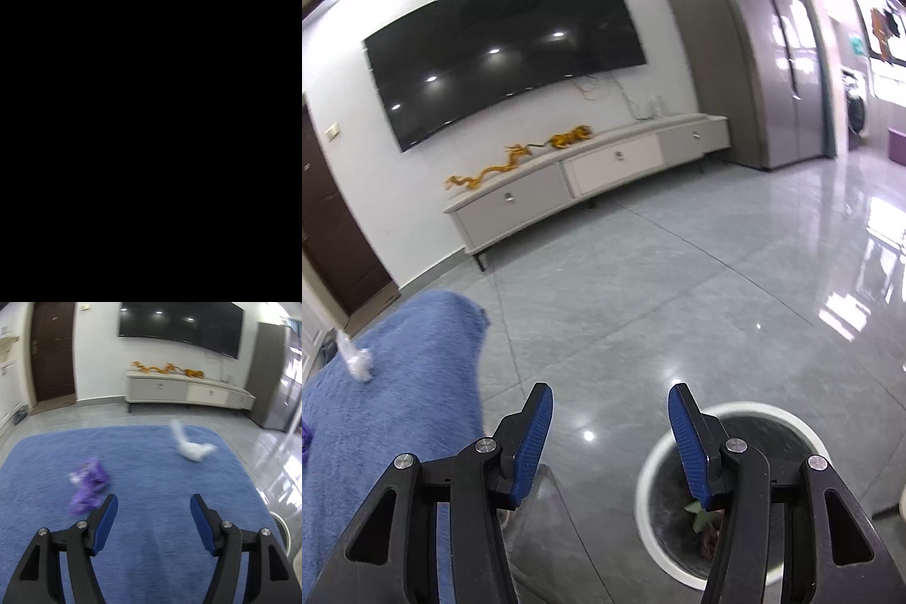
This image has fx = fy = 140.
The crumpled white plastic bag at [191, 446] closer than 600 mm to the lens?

yes

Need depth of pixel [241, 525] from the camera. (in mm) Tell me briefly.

Depth: 170 mm.

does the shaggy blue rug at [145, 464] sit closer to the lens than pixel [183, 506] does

no

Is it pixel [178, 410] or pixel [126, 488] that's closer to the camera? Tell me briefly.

Pixel [126, 488], it seems.

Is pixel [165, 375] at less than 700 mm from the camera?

no

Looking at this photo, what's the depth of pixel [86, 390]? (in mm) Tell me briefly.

Around 1476 mm.

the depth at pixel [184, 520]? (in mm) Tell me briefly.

That's 180 mm.

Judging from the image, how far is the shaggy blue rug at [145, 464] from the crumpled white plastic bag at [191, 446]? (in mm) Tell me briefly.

~93 mm

